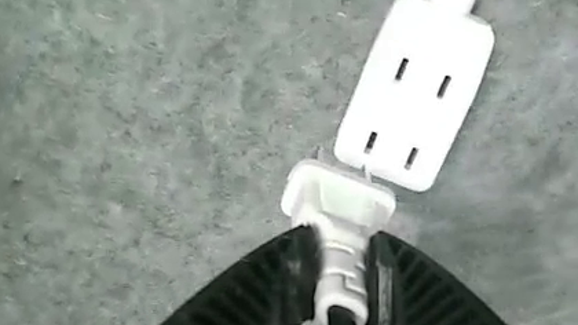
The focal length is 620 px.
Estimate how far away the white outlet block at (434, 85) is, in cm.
16.3
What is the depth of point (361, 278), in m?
0.125
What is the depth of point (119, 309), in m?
0.231
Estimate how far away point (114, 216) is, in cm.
21.2
